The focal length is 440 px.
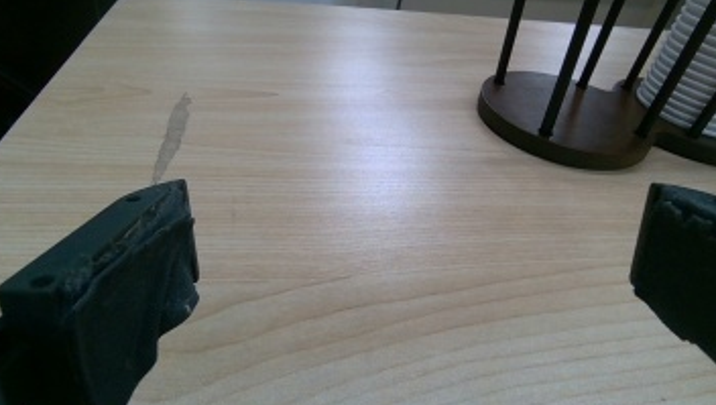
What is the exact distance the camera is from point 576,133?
24.9cm

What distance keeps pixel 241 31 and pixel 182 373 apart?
0.286m

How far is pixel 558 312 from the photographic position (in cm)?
16.2

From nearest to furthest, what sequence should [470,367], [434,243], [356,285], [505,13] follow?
[470,367] < [356,285] < [434,243] < [505,13]

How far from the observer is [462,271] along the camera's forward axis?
173 mm

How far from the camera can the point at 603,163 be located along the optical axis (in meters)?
0.240

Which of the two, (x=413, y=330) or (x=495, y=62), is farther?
(x=495, y=62)

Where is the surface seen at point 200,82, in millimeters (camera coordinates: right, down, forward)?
(-97, -74, 272)

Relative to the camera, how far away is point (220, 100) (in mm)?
257

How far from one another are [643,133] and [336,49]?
0.218m

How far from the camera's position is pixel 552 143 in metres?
0.239

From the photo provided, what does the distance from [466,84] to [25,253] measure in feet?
0.888

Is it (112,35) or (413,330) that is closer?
(413,330)

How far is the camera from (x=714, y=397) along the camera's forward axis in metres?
0.142

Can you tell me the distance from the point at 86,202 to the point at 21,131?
0.228 feet

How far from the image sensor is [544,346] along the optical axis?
0.150m

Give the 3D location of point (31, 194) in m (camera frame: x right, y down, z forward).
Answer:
(-0.132, -0.003, 0.181)

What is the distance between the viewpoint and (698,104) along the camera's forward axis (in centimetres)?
25.7

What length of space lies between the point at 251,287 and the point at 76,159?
112mm

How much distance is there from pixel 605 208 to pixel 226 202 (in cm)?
18.0

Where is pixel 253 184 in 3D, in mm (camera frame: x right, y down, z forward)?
(-47, -8, 201)

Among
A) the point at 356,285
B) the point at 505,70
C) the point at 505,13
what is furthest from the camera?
the point at 505,13

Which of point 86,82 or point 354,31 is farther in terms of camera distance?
point 354,31
